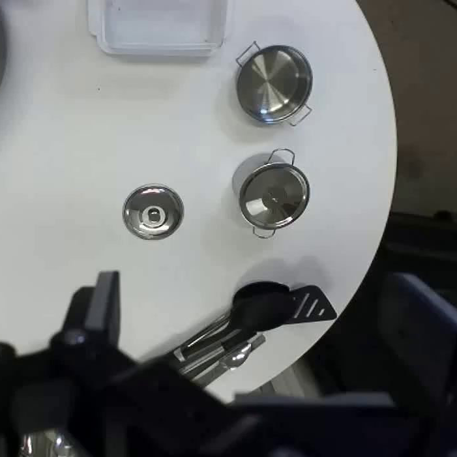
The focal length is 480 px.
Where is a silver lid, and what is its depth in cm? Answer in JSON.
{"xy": [154, 209], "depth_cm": 72.5}
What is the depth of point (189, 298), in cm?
80.4
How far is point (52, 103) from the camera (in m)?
0.660
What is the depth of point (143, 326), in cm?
82.5
